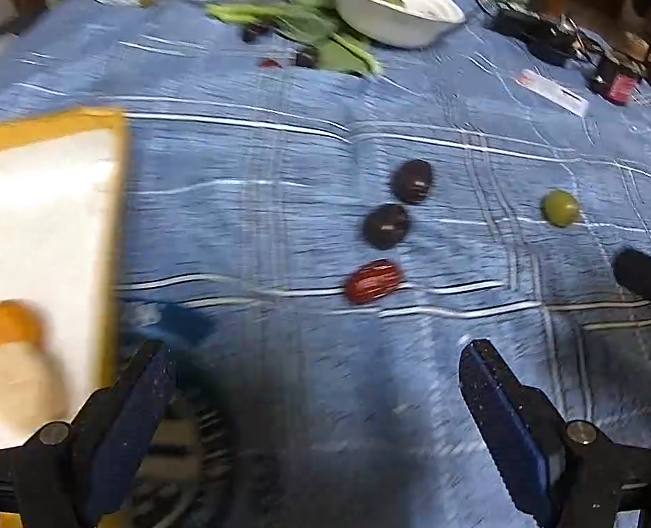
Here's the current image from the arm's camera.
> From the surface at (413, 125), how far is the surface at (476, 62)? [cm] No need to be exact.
It's about 18 cm.
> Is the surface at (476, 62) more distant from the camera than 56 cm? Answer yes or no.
No
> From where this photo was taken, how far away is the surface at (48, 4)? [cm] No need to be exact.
That's 109 cm.
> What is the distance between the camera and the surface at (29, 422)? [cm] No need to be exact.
Estimated at 13 cm.
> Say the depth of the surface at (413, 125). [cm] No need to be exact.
Roughly 31 cm.
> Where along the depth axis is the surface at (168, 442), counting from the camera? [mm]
The camera is 162 mm from the surface at (168, 442).
